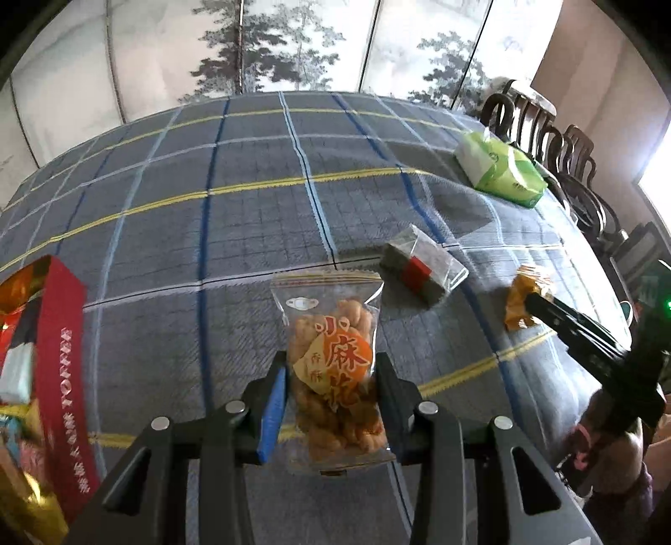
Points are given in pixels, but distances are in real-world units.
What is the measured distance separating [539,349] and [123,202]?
466mm

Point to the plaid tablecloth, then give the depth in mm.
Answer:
(209,218), 206 mm

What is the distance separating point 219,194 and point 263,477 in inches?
9.45

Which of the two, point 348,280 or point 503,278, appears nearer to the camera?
point 348,280

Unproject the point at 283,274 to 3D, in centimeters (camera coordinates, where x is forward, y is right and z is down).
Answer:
(18.7, -3.5, -1.1)

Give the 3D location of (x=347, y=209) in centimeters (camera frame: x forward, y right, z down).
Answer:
(23.2, 1.5, -7.5)

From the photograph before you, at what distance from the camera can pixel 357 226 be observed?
22.3 centimetres

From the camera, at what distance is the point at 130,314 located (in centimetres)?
15.2

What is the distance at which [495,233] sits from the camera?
248 millimetres

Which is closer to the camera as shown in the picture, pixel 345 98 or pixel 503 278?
pixel 503 278

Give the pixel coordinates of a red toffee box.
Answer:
(58, 369)

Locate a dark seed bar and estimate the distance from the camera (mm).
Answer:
(424,268), 175 mm

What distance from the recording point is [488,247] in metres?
0.234

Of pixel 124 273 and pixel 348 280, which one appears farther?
pixel 124 273

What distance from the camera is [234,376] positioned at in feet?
0.476

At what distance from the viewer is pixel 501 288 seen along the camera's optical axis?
0.686ft

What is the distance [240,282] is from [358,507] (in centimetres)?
17.2

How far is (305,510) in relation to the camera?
0.108m

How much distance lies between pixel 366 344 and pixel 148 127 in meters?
0.511

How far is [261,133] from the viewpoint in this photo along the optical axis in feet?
0.969
